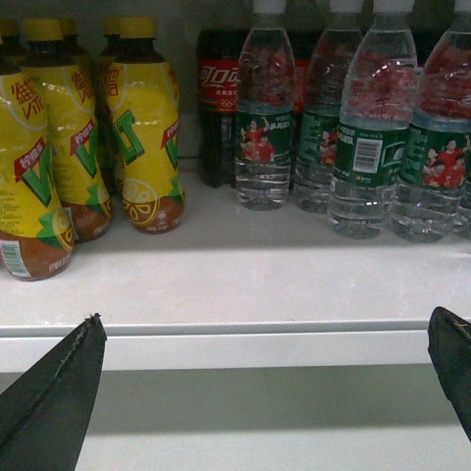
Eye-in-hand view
Q: Any idea how wide the green wrap label seen at <369, 159> is?
[a] 3.2 cm [b] 11.3 cm [c] 6.0 cm
A: c
Q: Estimate how far from the lens the green wrap label seen at <369, 159> is.
[a] 81.2 cm [b] 37.0 cm [c] 16.8 cm [d] 7.7 cm
A: b
